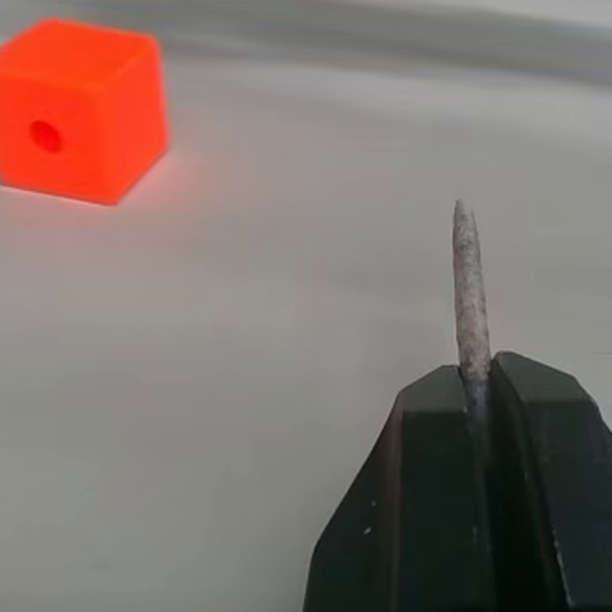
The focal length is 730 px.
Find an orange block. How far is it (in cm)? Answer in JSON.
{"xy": [69, 95], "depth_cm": 14.7}
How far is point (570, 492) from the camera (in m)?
0.068
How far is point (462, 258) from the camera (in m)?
0.116
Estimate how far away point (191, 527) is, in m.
0.105
